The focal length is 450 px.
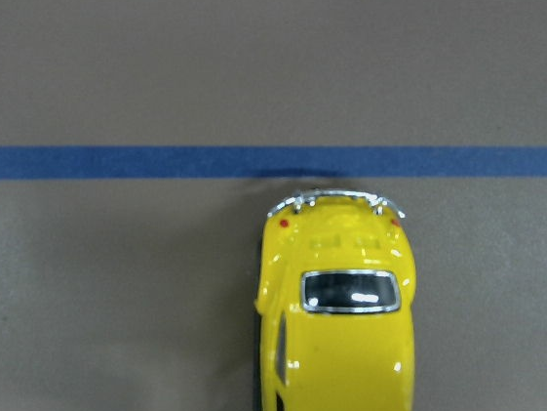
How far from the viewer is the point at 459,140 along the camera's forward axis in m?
0.15

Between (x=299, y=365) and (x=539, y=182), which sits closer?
(x=299, y=365)

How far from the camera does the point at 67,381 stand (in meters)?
0.15

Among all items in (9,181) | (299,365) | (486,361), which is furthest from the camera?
(486,361)

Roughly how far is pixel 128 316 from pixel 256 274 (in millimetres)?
44

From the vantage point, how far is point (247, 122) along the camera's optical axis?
0.14m

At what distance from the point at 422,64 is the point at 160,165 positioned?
0.09m

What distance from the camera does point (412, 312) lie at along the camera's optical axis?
157mm

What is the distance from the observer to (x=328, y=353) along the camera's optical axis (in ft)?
0.38

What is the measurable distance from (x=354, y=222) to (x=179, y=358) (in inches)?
3.01

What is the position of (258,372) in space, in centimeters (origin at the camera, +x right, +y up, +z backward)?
(-0.5, -5.3, -14.4)

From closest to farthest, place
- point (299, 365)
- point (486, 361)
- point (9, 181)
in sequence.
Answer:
point (299, 365), point (9, 181), point (486, 361)

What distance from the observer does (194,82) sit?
5.39 inches

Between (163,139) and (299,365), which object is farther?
(163,139)

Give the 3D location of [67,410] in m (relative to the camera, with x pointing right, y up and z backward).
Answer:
(-0.070, -0.069, -0.153)

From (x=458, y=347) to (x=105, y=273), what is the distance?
12.4 cm

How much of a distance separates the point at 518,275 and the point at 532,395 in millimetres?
48

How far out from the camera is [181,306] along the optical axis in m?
0.15

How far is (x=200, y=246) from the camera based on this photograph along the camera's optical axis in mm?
146

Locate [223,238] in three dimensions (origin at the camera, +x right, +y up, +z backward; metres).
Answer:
(-0.016, -0.011, -0.146)

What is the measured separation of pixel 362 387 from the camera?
4.55 inches

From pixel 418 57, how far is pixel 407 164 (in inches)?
1.34
